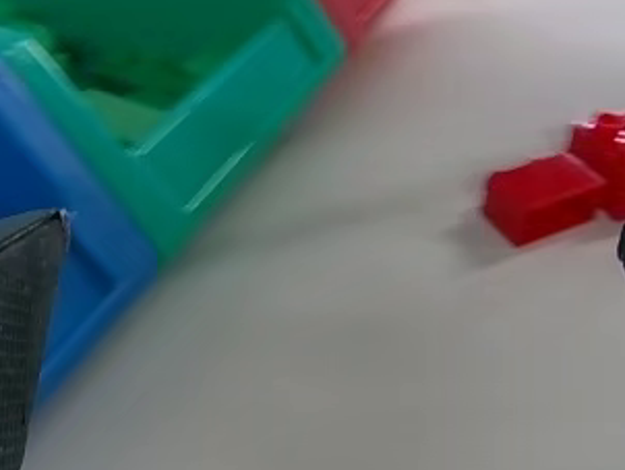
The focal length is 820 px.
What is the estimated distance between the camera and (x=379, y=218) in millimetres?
264

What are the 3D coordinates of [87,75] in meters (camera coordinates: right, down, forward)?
(-0.085, -0.060, 0.302)

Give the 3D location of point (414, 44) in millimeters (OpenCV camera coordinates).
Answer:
(43, -82, 347)

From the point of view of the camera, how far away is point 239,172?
0.231 m

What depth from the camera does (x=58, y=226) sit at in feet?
0.319

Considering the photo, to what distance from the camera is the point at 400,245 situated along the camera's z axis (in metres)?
0.255

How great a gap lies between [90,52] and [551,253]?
0.610 ft

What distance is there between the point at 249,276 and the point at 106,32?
0.121 metres

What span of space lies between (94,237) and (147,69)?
4.97 inches

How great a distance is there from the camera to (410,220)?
0.864ft

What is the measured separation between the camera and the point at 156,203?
0.668ft

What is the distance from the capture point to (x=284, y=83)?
0.254m

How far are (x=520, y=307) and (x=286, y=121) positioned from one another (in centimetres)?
8.9

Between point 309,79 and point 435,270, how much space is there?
73mm

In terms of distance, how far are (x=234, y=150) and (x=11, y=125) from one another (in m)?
0.070

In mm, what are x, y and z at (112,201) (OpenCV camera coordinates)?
(-48, -8, 193)

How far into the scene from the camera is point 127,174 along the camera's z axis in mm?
198

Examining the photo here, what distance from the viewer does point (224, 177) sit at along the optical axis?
0.225 m
